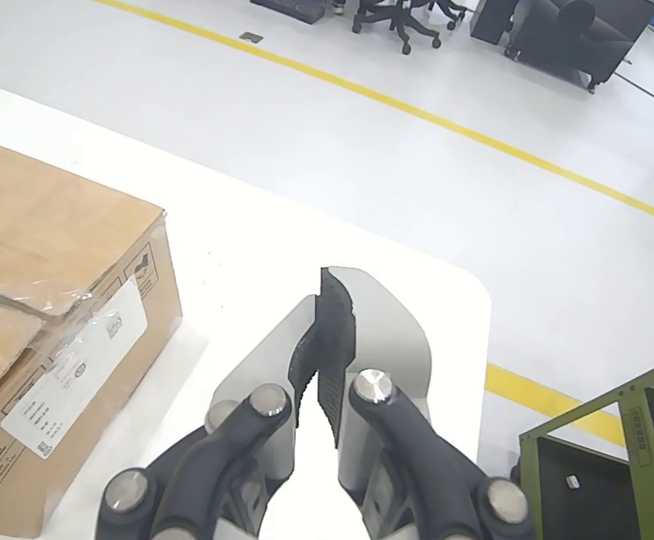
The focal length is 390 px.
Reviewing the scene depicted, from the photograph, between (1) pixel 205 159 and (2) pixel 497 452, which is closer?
(2) pixel 497 452

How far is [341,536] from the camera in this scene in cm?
32.5

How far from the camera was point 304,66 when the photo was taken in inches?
87.29

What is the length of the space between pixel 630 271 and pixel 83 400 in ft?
6.832

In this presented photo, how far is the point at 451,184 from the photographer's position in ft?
5.895

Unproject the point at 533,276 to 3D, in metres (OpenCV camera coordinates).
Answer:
(0.808, 0.035, 1.527)

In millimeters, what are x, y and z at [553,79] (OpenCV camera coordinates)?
(1698, -1429, 2962)

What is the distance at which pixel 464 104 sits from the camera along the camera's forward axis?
7.710 ft

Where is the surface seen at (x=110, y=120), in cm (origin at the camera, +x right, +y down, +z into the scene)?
(-90.4, -60.6, 160.3)

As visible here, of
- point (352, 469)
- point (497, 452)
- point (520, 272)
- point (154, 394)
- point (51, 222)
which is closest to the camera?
point (352, 469)

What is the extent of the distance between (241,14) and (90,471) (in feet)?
9.283

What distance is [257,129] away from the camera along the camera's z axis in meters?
1.755

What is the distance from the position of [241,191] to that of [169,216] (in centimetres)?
11.0

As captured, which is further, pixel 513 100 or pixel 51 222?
pixel 513 100

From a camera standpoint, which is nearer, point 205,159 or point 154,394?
point 154,394

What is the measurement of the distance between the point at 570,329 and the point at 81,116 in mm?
2090

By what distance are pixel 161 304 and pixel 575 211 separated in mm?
2069

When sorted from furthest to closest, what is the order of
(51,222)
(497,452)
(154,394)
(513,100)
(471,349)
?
(513,100) > (497,452) > (471,349) > (154,394) > (51,222)

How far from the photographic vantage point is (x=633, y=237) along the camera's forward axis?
1865 millimetres

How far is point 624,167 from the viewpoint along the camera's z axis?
7.612 feet

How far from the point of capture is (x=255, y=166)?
159.3 centimetres

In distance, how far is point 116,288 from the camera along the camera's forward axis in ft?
0.918

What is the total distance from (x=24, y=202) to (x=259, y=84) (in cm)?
193.0
